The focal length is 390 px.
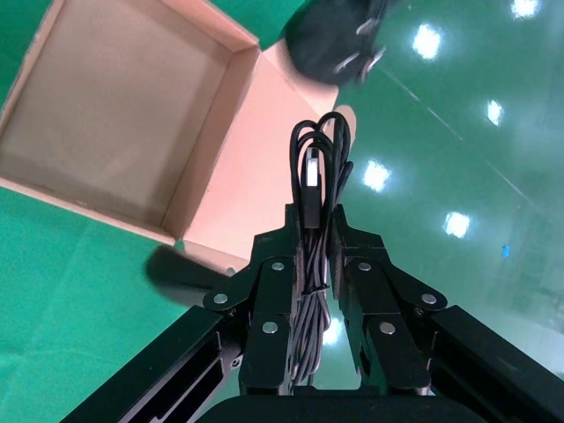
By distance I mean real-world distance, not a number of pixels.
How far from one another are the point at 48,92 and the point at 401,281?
38.6 centimetres

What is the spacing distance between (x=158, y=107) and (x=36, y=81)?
112mm

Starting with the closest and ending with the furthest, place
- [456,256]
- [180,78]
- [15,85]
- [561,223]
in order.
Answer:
[15,85] < [180,78] < [456,256] < [561,223]

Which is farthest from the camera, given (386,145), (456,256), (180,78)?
(456,256)

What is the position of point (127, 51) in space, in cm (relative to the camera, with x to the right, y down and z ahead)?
(-15.9, -16.4, 39.9)

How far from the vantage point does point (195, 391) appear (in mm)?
88

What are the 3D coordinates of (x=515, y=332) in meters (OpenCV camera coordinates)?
(0.645, 0.334, 1.029)

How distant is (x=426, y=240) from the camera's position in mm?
734

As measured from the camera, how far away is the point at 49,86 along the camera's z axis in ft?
1.203

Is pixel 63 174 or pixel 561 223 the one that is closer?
pixel 63 174

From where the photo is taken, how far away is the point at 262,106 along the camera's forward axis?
1.515ft

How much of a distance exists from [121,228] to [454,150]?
621 mm

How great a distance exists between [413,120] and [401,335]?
2.107 ft

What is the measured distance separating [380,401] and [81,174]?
400mm

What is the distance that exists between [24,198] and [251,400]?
389mm

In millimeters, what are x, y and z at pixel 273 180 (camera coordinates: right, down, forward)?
(-10, -41, 506)

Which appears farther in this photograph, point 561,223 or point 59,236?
point 561,223

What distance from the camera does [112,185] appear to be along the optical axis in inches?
16.09

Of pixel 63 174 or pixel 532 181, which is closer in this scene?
pixel 63 174

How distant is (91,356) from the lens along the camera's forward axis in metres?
0.421

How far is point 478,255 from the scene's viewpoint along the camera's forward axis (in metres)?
0.856

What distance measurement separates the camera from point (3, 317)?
37.3 centimetres

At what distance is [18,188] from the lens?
33.7 cm
